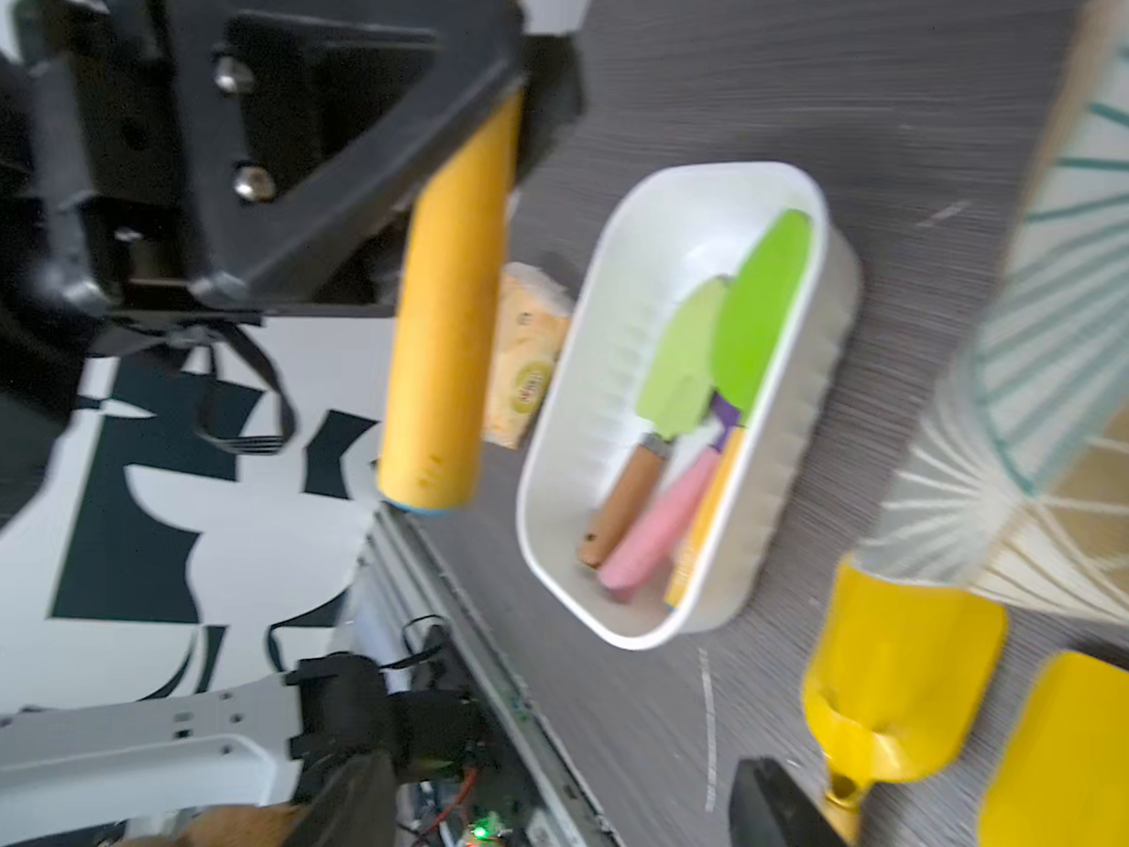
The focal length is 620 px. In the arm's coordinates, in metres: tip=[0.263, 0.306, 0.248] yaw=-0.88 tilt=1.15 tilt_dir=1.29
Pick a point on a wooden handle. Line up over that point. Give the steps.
Wooden handle: at (644, 467)
Spot straight below the gripper: (1042, 748)
Gap right in the image ≈ -0.184 m
Gap up in the image ≈ 0.144 m
Image right, in the arm's axes = (cos(yaw), sin(yaw)) = (cos(-0.88), sin(-0.88)) = (0.637, -0.771)
Image up, in the arm's axes = (-sin(yaw), cos(yaw)) = (0.771, 0.637)
Move = gap right × image right + gap up × image up = -0.184 × (0.637, -0.771) + 0.144 × (0.771, 0.637) = (-0.006, 0.234) m
Goal = tip + move = (0.263, 0.306) + (-0.006, 0.234) = (0.257, 0.540) m
Length of the move = √((-0.006)² + 0.234²) = 0.234 m
Lined up before the move (within 0.02 m)? 0.234 ≥ 0.02, so no
